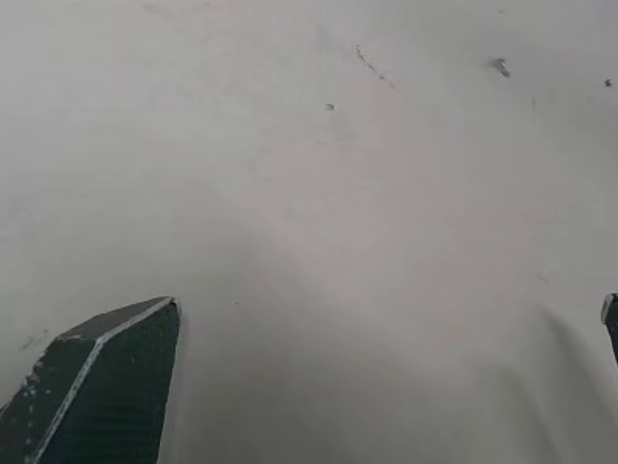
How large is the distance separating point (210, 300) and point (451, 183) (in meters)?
0.063

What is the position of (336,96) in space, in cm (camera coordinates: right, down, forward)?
(0.7, -3.5, 16.4)

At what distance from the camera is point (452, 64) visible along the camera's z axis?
6.99 inches

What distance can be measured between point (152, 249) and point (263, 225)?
0.023 m

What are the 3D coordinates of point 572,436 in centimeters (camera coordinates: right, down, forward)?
(4.6, 3.6, 10.3)

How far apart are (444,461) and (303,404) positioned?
0.085 ft

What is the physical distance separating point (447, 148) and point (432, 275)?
0.041m

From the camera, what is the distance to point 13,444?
6.0 centimetres

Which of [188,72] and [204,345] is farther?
[188,72]

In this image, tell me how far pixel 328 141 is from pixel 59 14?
97 mm

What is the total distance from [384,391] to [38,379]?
0.060 meters

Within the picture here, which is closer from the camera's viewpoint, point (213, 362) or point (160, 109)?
point (213, 362)

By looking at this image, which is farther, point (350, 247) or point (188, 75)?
point (188, 75)

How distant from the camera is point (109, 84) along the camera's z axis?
16.5cm

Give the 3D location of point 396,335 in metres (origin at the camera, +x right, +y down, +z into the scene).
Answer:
(0.017, 0.020, 0.116)

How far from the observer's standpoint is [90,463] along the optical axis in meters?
0.067

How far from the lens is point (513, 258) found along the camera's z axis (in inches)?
5.10

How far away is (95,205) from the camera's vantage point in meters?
0.134

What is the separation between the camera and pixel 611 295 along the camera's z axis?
0.307 ft

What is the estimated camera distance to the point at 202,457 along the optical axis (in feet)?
0.320

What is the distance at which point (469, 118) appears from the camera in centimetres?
16.1
